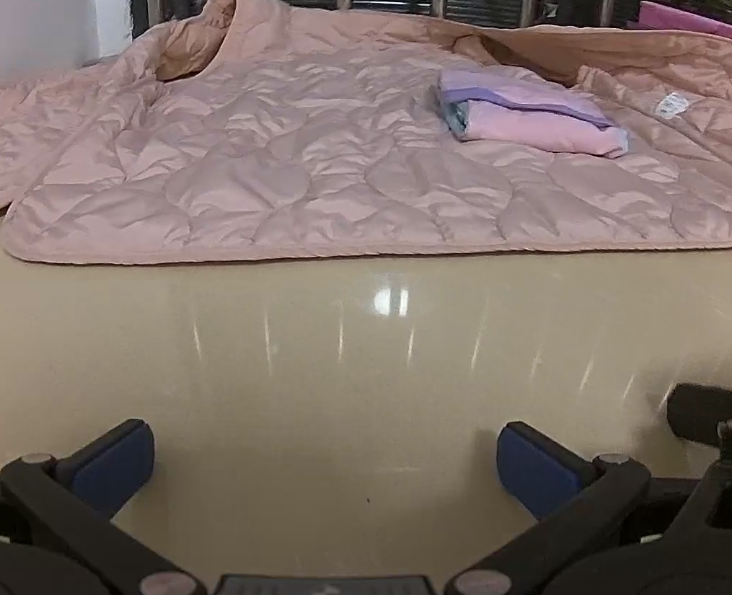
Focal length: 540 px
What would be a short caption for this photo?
Gripper facing a pink quilt
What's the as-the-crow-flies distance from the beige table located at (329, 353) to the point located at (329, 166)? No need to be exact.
6 inches
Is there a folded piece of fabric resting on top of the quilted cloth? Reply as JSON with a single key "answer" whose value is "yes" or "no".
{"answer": "yes"}
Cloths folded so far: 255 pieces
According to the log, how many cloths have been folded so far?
So far, 255 pieces have been folded.
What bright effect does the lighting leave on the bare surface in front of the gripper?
Glossy white reflections
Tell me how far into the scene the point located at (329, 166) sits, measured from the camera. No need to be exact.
12 inches
